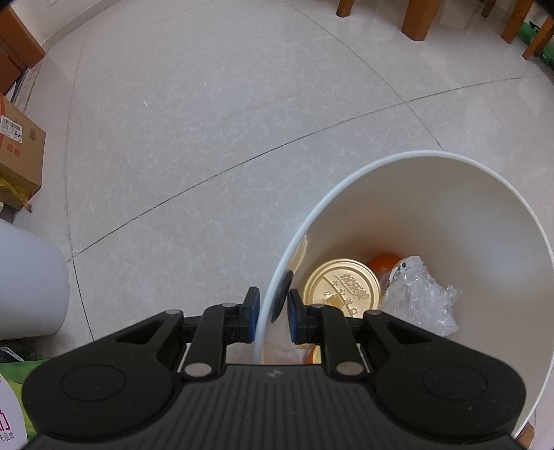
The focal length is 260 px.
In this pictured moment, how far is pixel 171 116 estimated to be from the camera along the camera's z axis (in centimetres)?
44.4

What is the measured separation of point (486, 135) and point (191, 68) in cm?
69.6

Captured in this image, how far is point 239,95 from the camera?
1.478 feet

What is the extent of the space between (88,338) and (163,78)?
0.56 meters

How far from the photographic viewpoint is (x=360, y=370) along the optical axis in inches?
2.44

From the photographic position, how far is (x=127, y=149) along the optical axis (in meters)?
0.43

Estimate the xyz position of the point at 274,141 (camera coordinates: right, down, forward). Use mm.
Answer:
(-3, -157, 421)

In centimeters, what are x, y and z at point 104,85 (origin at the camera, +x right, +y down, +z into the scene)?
(-45.7, -39.6, 49.1)

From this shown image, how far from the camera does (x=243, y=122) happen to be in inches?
17.03

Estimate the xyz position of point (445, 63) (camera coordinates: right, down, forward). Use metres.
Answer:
(0.467, -0.469, 0.479)

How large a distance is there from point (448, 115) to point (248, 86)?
1.423 ft

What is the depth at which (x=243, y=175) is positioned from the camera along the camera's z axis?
1.324 feet

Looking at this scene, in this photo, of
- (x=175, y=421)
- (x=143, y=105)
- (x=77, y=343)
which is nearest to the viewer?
(x=175, y=421)

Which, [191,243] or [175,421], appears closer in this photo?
[175,421]

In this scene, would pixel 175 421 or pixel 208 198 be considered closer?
pixel 175 421

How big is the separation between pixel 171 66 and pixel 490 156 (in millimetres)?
758

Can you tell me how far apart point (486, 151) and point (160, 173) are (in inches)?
26.30

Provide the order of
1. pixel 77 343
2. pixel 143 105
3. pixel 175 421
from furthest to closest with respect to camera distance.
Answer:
pixel 143 105 → pixel 77 343 → pixel 175 421

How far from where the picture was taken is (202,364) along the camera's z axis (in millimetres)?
65

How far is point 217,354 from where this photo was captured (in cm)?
7.0

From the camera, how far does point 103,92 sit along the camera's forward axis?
0.48 m

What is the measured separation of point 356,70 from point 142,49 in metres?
0.58

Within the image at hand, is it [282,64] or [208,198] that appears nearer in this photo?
[208,198]
